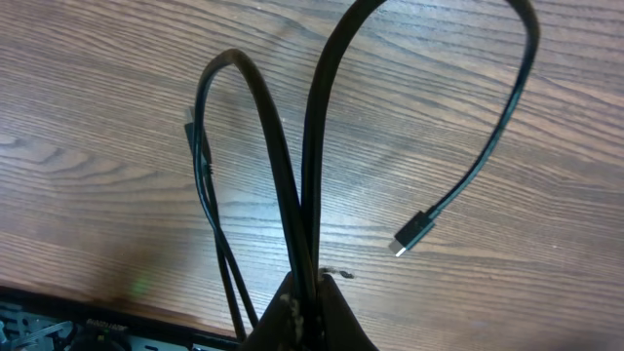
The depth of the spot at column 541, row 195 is 285 mm.
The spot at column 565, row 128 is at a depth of 259 mm.
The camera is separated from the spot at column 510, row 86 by 249 mm.
